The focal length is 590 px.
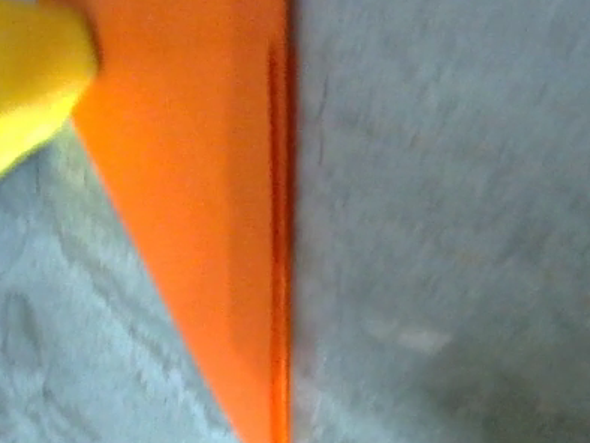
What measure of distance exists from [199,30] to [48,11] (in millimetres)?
42

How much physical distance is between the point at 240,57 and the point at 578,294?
0.077 metres

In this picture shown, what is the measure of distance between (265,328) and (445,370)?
4.2cm

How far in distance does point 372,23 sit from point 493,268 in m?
0.045

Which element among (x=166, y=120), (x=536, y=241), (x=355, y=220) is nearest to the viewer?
(x=536, y=241)

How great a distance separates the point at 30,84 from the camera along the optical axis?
137 mm

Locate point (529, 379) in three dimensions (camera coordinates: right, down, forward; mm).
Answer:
(36, 24, 86)

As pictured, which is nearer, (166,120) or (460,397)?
(460,397)

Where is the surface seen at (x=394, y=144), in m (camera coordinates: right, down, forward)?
(0.017, -0.013, 0.098)

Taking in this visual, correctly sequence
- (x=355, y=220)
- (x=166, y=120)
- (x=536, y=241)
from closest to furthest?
(x=536, y=241) → (x=355, y=220) → (x=166, y=120)

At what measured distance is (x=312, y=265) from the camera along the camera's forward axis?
0.113 meters

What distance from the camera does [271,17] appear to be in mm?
112

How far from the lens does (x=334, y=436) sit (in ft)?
0.376

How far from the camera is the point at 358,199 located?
0.342 feet

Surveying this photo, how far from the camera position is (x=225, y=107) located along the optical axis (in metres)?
0.124

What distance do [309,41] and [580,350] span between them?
69 mm

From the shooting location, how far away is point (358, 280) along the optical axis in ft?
0.348

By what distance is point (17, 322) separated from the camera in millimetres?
212

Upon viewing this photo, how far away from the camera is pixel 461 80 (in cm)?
8.9

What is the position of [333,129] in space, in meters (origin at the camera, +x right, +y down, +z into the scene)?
(0.007, -0.016, 0.106)

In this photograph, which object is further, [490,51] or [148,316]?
[148,316]

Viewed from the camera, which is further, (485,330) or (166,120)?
(166,120)
